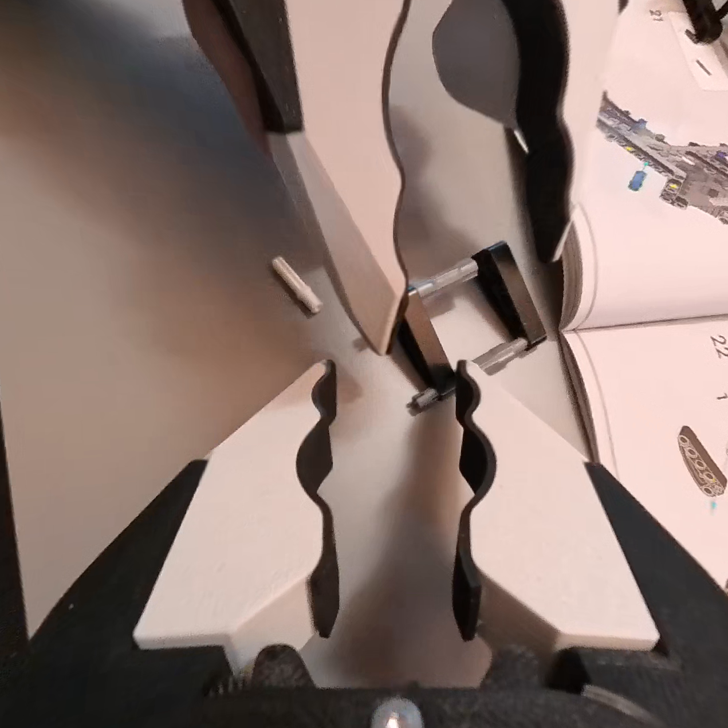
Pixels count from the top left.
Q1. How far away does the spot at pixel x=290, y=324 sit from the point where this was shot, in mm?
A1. 164

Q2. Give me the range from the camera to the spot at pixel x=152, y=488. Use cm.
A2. 14.1

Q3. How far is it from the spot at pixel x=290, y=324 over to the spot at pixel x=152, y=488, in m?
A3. 0.068

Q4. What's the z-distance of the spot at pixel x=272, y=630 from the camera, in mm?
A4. 65

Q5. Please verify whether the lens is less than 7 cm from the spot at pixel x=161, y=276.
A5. No.

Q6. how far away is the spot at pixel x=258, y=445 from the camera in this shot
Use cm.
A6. 9.6

